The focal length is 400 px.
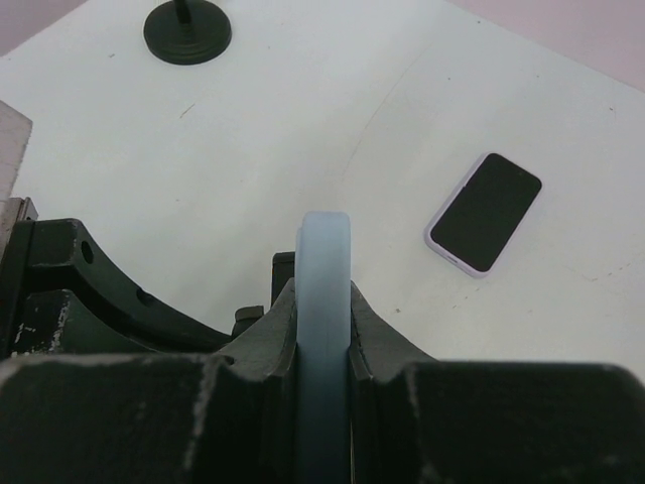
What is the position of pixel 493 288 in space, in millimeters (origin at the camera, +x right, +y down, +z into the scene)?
(167, 44, 394)

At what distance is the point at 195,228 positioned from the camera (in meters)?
0.406

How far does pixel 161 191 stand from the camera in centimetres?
42.2

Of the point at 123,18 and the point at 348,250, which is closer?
the point at 348,250

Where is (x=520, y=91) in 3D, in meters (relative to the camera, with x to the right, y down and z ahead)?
(0.252, -0.199, 0.508)

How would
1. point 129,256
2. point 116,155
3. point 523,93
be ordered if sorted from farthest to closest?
point 523,93, point 116,155, point 129,256

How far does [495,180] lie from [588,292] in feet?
0.488

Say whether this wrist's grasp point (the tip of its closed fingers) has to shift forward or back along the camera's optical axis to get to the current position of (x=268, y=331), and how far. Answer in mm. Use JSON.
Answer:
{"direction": "back", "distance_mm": 54}

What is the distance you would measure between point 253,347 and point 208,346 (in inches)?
3.78

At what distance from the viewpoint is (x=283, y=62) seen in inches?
20.03

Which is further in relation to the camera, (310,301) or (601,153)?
(601,153)

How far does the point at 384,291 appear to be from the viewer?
1.274 ft

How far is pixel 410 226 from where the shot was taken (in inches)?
16.50

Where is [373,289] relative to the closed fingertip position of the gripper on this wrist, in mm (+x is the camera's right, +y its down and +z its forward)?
(47, 28, 239)

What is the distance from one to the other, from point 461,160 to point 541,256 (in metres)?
0.138

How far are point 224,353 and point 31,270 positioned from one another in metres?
0.074

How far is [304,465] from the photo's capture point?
86 millimetres

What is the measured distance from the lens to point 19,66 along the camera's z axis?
48.2cm

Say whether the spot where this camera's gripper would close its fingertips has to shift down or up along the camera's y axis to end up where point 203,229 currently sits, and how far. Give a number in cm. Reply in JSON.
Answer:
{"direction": "up", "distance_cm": 3.3}

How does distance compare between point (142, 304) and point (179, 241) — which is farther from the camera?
point (179, 241)

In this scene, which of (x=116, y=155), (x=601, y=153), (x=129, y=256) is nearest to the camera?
(x=129, y=256)

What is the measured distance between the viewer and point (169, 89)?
0.480 metres

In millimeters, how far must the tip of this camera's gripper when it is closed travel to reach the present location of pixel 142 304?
73

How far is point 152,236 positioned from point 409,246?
0.865ft

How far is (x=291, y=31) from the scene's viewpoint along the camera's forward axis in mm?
532

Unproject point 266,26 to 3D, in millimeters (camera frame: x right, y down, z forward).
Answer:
(-83, -297, 534)

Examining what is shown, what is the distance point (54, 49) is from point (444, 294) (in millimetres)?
561
